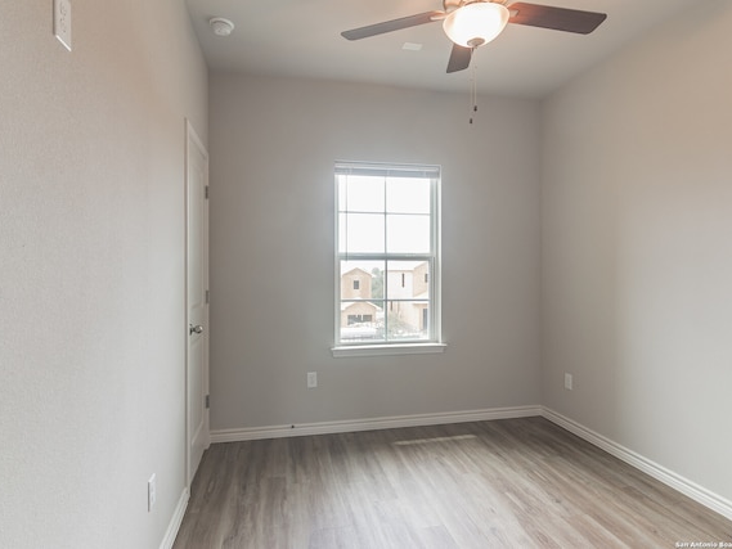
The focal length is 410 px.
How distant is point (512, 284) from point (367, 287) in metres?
1.32

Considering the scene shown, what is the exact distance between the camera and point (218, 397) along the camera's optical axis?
3108mm

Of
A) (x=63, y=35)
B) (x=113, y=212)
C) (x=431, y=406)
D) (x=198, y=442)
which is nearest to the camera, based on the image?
(x=63, y=35)

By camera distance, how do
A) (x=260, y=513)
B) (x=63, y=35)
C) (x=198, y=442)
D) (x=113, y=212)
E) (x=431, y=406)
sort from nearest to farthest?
(x=63, y=35)
(x=113, y=212)
(x=260, y=513)
(x=198, y=442)
(x=431, y=406)

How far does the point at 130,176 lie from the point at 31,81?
0.62 m

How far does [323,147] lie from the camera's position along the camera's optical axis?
3256mm

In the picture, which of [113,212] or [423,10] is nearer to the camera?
[113,212]

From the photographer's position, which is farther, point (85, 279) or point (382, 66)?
point (382, 66)

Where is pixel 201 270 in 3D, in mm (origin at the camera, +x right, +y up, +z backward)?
(-1149, 27, -2871)

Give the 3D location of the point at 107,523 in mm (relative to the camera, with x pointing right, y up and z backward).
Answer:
(-799, -773, -1277)

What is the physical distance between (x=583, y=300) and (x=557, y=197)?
905 mm

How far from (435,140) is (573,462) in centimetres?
265

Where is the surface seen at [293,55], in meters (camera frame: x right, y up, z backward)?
(-0.50, 1.54, -2.87)

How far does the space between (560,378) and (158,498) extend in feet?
9.98

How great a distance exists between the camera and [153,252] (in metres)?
1.77

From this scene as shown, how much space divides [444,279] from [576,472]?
167 cm

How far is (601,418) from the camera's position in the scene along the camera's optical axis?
2.99 meters

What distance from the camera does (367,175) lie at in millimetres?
3377

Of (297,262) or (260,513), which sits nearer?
(260,513)

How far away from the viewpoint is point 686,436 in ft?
7.76

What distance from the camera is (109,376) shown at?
132cm

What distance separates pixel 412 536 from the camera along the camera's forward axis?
2.01 m

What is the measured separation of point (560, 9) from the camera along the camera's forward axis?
5.81 ft
